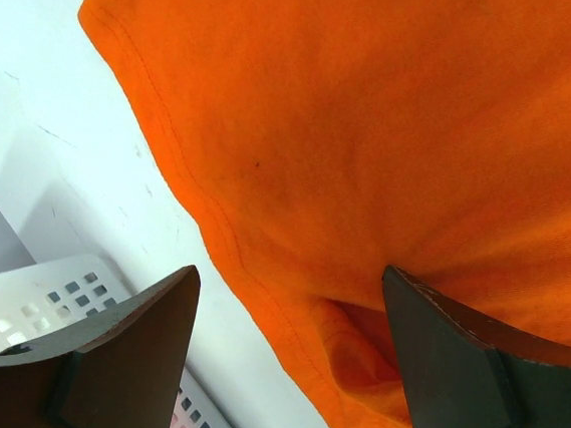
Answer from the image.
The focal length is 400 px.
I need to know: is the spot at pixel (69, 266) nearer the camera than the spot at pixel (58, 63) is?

No

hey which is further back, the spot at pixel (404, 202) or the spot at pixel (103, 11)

Farther: the spot at pixel (103, 11)

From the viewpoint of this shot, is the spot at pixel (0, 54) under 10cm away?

No

